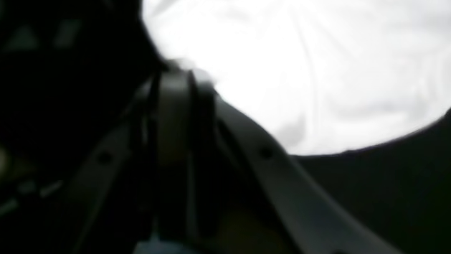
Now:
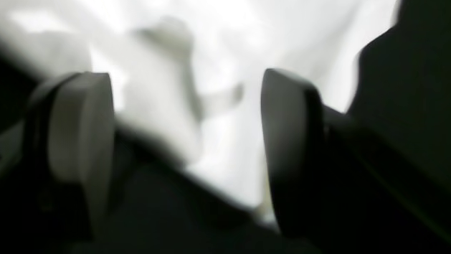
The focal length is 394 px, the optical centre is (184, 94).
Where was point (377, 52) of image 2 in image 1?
out of view
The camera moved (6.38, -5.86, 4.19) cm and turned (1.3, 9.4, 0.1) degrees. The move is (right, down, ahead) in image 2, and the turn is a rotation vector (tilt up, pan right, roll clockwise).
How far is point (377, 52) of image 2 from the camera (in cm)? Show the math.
Same point in image 1: out of view, so can't triangulate
Depth ≈ 29.1 cm
